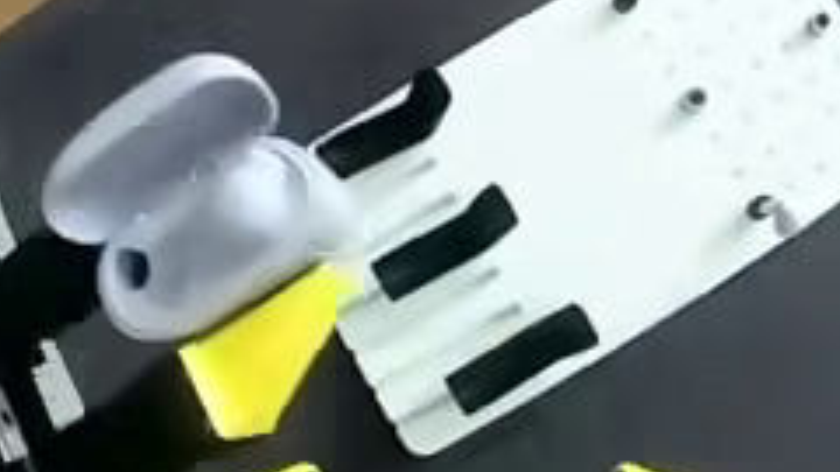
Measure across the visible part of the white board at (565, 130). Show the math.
True size ≈ 15.7 cm
Edges: (502, 29), (675, 308)
Size in the image = √((675 − 502)² + (308 − 29)²) = 328 px
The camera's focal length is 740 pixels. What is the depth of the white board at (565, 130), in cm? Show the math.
Depth = focal length × true size ÷ size in the image = 740 × 15.7 ÷ 328 = 35.4 cm
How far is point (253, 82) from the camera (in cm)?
12.2
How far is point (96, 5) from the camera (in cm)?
38.2
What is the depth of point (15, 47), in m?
0.39
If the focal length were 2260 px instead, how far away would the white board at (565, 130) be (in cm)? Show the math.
Depth = focal length × true size ÷ size in the image = 2260 × 15.7 ÷ 328 = 108.2 cm
